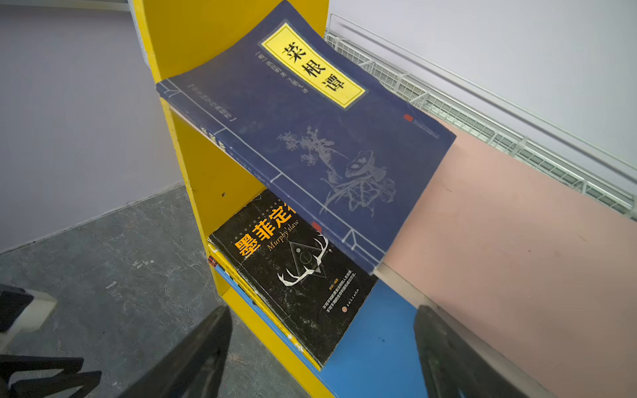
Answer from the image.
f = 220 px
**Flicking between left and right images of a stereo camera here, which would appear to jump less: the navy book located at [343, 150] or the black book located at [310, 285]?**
the black book

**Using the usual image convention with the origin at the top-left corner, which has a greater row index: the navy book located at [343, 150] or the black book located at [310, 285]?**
the black book

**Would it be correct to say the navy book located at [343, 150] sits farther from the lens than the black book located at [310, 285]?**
no

